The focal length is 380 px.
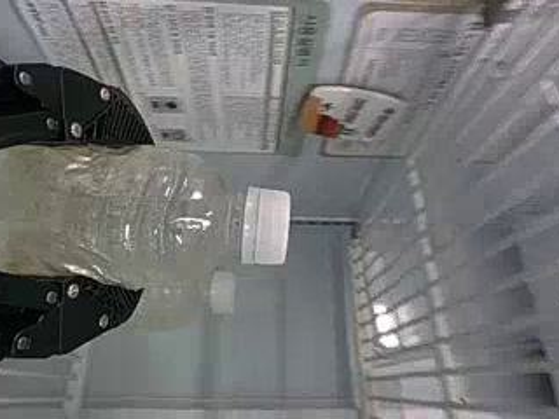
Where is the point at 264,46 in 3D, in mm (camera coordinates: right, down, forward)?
(-9, -92, 213)

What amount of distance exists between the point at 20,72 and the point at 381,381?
0.333m

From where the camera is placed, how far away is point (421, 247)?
254 millimetres

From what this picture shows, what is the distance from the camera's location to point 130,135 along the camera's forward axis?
152 mm

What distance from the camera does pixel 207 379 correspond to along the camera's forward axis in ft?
1.258

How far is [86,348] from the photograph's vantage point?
14.58 inches

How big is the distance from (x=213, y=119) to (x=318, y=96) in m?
0.077

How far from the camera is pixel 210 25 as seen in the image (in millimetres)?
200

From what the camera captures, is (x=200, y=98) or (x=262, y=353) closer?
(x=200, y=98)

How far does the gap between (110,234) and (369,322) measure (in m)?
0.289

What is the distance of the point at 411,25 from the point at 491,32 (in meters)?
0.039

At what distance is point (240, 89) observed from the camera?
24.4 cm

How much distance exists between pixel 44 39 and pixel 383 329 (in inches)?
12.57

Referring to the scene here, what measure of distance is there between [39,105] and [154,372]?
334mm

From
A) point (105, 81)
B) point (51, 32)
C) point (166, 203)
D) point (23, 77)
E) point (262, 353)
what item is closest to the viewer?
point (23, 77)

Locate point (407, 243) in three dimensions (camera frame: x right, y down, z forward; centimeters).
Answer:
(9.4, 2.5, 28.0)

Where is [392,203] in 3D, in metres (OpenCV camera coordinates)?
(0.093, -0.005, 0.315)

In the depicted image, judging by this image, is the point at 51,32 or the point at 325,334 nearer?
the point at 51,32

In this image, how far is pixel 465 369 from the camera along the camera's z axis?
0.201m

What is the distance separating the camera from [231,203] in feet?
0.496

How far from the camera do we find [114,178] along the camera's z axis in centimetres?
13.2

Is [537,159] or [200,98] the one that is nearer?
[537,159]

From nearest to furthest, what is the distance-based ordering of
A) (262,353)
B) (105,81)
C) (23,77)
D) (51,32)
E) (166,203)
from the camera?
(23,77) < (166,203) < (51,32) < (105,81) < (262,353)
